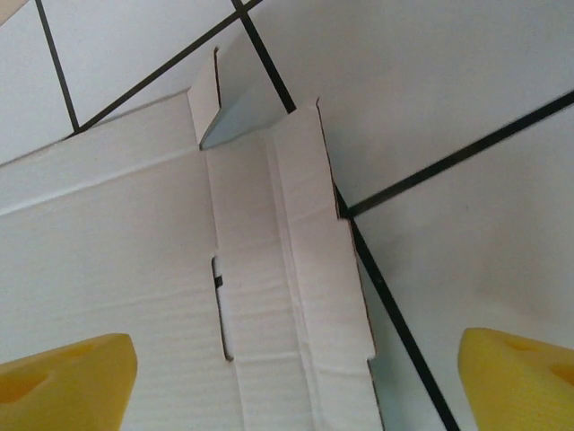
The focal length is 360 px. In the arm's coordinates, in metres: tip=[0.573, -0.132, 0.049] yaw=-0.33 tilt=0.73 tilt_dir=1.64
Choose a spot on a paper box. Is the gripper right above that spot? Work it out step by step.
Paper box: pixel (252, 338)
Going straight down, the gripper lands at: (324, 335)
Gap right in the image ≈ -0.028 m
Gap up in the image ≈ -0.002 m
Image right, in the arm's axes = (cos(yaw), sin(yaw)) = (cos(-0.33), sin(-0.33)) = (0.946, -0.324)
Image up, in the arm's axes = (-sin(yaw), cos(yaw)) = (0.324, 0.946)
Move = gap right · image right + gap up · image up = -0.028 · (0.946, -0.324) + (-0.002) · (0.324, 0.946) = (-0.027, 0.007) m
Target = tip + move = (0.573, -0.132) + (-0.027, 0.007) = (0.546, -0.125) m
Length of the move = √((-0.027)² + 0.007²) = 0.028 m
Lined up (within 0.02 m)? 0.028 ≥ 0.02, so no
